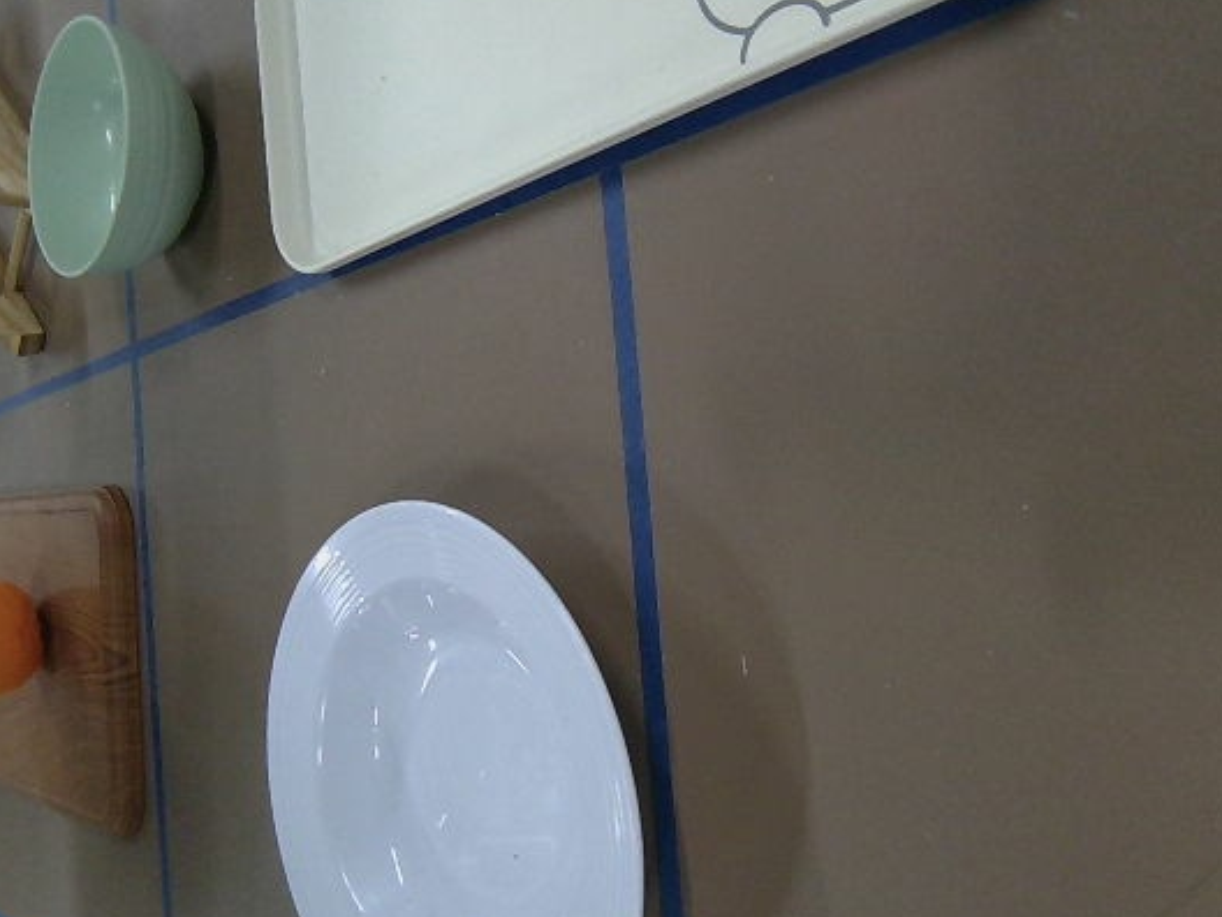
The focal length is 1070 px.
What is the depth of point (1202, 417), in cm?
24.8
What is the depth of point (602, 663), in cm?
38.2
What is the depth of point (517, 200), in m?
0.408
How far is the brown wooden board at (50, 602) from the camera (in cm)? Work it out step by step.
Actual size ≈ 20.9 cm
Edges: (47, 493), (57, 806)
Size in the image = √((57 − 47)² + (806 − 493)²) = 313 px
Depth = focal length × actual size ÷ size in the image = 1070 × 20.9 ÷ 313 = 71.4 cm
